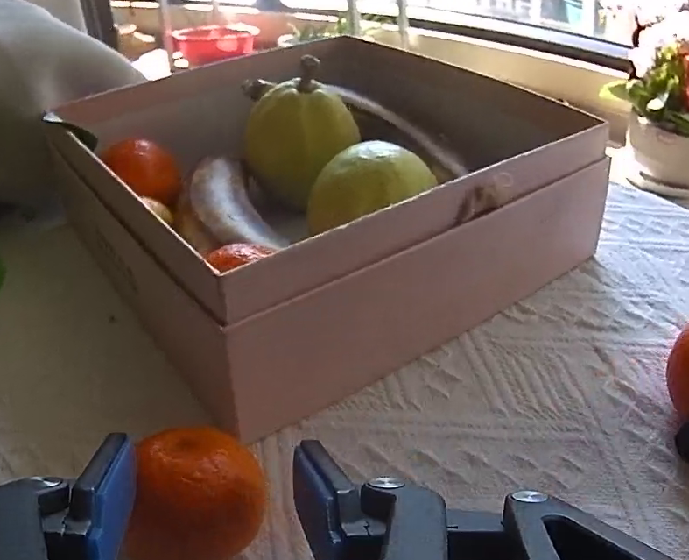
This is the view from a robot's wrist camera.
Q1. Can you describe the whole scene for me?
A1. An open pink box holding assorted fruit sits on a white textured cloth near a sunny window. A gripper reaches in from the bottom edge, with an orange citrus fruit between its jaws. There is a potted plant with flowers off to the right.

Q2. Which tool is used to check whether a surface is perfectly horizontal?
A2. A spirit level

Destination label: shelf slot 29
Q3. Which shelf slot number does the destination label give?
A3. Slot 29

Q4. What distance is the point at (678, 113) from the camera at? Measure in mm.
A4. 1469 millimeters.

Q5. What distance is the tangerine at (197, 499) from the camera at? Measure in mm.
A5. 141 millimeters.

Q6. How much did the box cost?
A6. The photo can't show that.

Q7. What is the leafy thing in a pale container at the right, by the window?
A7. A potted flowering plant

